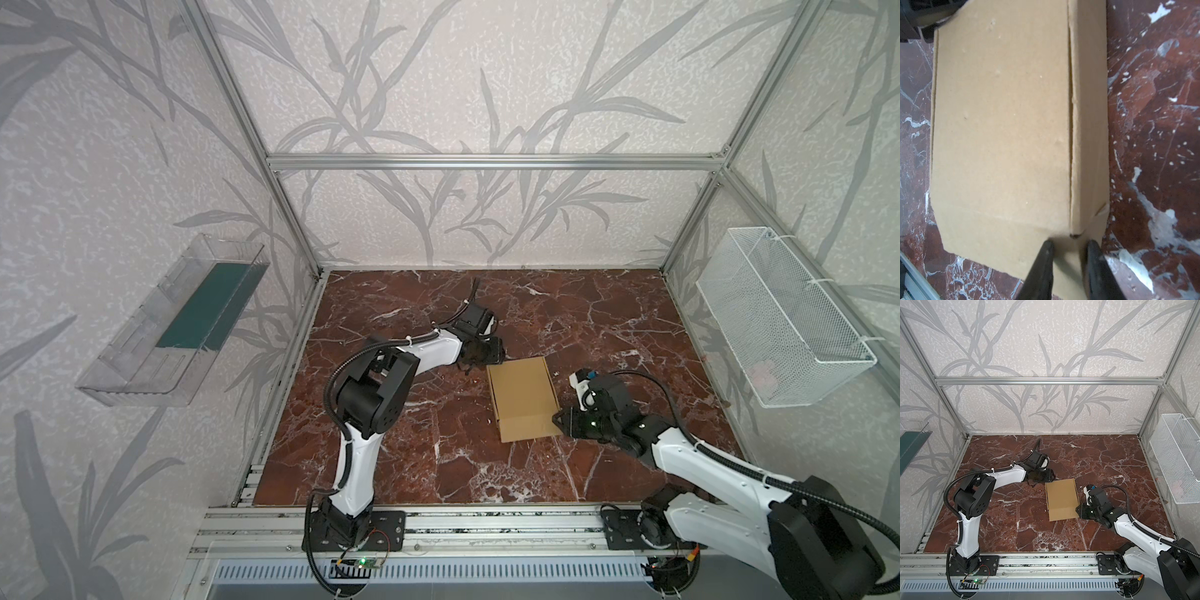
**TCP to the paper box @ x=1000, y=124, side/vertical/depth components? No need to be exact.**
left: 42 millimetres / up: 53 millimetres / forward: 43 millimetres

